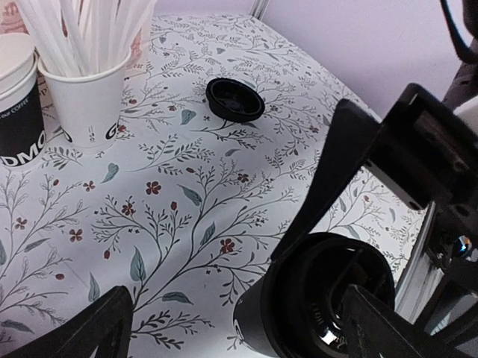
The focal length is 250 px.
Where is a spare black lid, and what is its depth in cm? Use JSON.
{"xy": [234, 99], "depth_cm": 37.5}
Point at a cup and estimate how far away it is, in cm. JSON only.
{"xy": [299, 313], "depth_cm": 10.8}
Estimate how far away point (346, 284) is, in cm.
12.2
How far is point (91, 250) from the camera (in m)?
0.20
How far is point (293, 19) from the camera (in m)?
0.65
